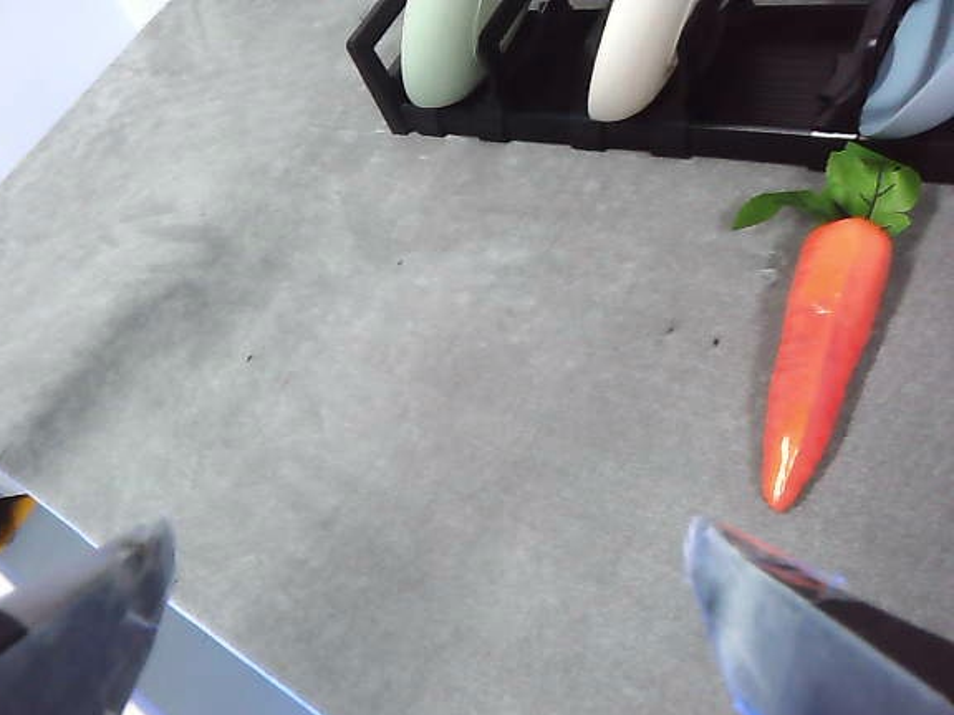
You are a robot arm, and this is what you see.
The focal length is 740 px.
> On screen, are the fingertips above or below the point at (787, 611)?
Above
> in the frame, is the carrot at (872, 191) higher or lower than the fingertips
Higher
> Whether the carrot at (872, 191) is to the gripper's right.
Yep
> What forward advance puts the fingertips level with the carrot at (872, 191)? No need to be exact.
10 in
